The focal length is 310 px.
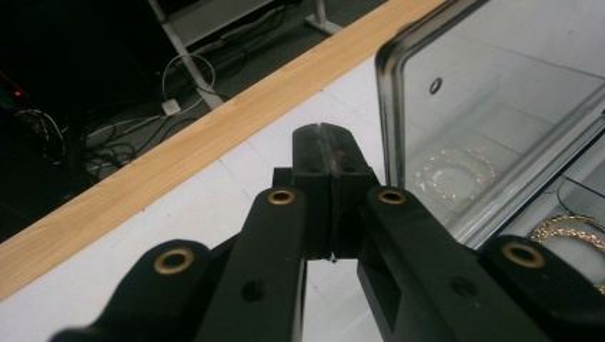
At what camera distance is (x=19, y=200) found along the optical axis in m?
1.031

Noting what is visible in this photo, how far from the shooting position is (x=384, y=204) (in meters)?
0.077

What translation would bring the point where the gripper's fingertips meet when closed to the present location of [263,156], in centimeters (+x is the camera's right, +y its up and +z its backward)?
(-4.0, 0.9, -16.7)

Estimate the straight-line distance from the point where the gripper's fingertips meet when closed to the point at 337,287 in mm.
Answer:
115

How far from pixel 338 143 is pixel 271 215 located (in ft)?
0.147

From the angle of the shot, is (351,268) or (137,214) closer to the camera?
(351,268)

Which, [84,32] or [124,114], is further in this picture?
[124,114]

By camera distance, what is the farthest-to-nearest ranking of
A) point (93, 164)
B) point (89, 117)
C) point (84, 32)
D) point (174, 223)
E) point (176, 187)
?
point (89, 117) > point (93, 164) > point (84, 32) > point (176, 187) > point (174, 223)

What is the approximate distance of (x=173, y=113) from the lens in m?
1.517

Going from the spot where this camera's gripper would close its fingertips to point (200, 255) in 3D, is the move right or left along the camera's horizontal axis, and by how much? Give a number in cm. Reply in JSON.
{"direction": "left", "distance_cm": 2.6}

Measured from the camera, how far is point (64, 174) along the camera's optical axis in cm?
122.0

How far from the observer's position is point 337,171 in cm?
8.9

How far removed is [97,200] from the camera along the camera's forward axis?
1.050ft

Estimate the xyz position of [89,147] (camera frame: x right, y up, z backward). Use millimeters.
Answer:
(-1059, 120, -1523)

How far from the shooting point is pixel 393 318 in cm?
6.9

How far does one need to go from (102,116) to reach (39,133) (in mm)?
295

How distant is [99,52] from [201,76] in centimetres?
44.8

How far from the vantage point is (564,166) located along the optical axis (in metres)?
0.157

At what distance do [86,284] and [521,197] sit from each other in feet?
0.975

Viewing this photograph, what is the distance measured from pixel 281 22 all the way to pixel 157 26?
0.759 m

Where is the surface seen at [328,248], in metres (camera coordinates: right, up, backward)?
(0.008, -0.023, -0.094)

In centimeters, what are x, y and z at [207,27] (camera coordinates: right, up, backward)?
(-44.0, 66.3, -141.9)

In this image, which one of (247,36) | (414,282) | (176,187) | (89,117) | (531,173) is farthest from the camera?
(247,36)

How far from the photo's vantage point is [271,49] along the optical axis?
5.466 feet

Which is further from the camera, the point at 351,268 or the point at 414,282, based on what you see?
the point at 351,268

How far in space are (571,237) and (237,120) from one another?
29.6 cm

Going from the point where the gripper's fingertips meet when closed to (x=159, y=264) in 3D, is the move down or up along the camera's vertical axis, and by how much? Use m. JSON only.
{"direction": "down", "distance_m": 0.023}
